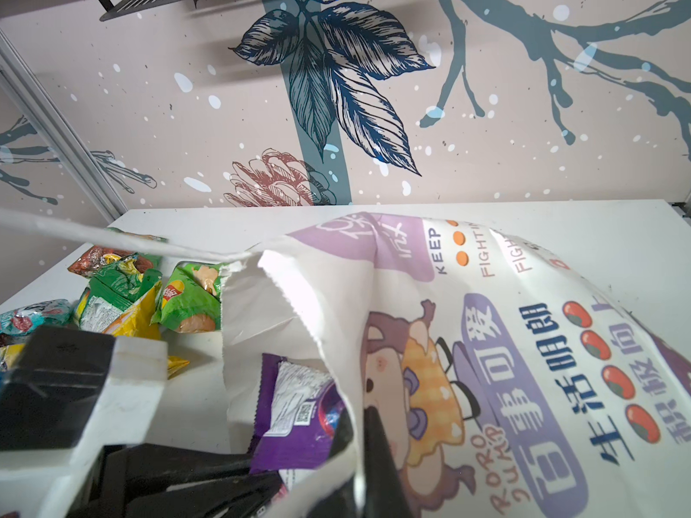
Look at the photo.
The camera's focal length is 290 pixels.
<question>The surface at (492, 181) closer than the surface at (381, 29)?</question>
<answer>no</answer>
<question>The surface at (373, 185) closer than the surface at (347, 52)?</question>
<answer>no</answer>
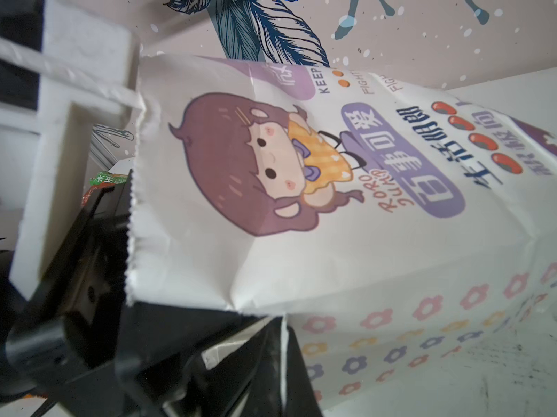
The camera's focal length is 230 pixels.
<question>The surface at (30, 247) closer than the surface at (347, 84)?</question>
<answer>yes</answer>
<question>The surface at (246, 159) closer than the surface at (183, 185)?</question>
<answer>no</answer>
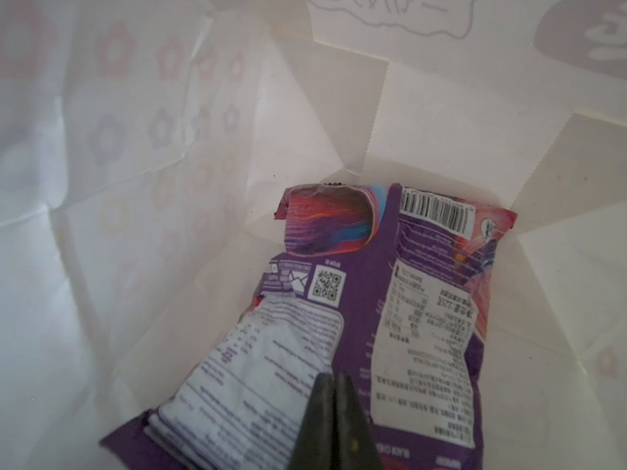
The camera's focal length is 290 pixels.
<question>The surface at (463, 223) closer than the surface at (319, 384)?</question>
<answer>no</answer>
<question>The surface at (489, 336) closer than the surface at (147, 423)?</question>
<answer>no</answer>
